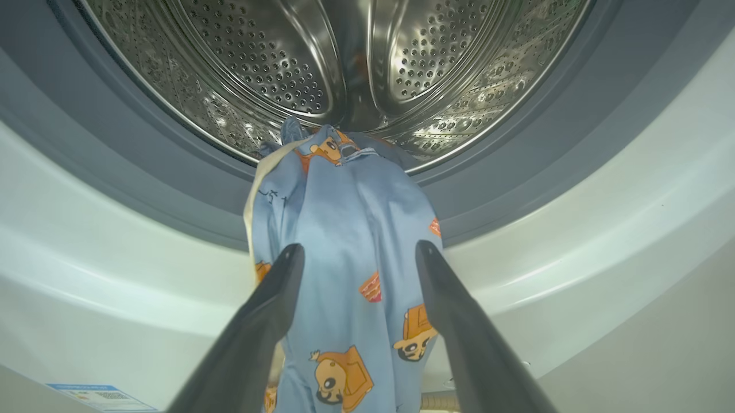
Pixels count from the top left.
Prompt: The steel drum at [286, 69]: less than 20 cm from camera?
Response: no

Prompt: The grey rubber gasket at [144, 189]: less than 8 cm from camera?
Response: no

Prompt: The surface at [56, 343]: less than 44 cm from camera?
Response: yes

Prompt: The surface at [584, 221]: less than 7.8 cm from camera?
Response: no

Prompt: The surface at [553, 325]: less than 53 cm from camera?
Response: yes

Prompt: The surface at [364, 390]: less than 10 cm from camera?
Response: no

